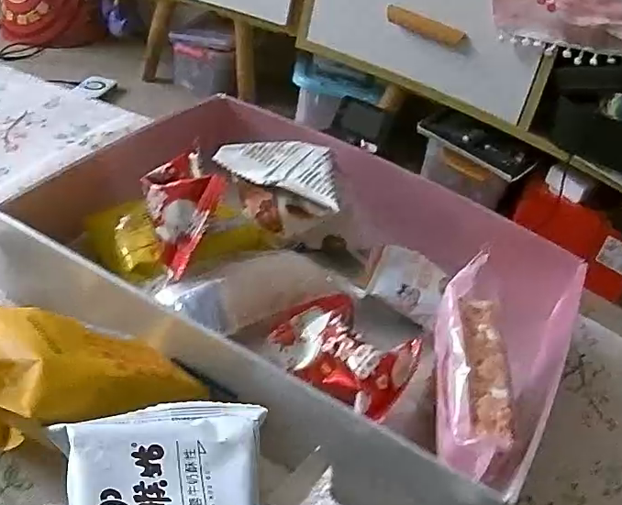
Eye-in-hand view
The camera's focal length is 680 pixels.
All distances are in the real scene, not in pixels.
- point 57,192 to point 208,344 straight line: 0.13 m
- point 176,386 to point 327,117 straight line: 0.97 m
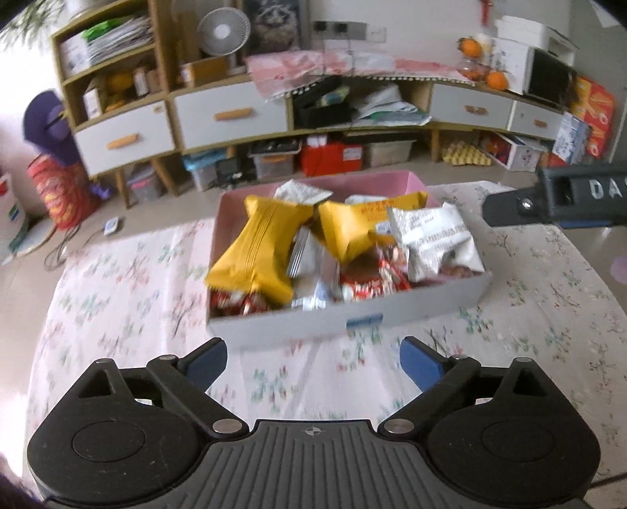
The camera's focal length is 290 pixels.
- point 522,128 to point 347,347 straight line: 1.48 m
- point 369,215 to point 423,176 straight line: 0.97 m
